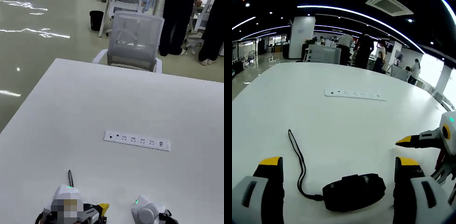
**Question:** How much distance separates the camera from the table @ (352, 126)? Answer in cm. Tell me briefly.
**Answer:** 26.9 centimeters or so.

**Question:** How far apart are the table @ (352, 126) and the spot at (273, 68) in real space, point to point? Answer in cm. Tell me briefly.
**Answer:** Around 70.4 centimeters.

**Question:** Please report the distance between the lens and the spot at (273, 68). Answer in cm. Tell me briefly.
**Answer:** Around 53.6 centimeters.

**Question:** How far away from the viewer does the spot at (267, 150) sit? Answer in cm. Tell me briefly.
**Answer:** The spot at (267, 150) sits about 15.2 centimeters away.

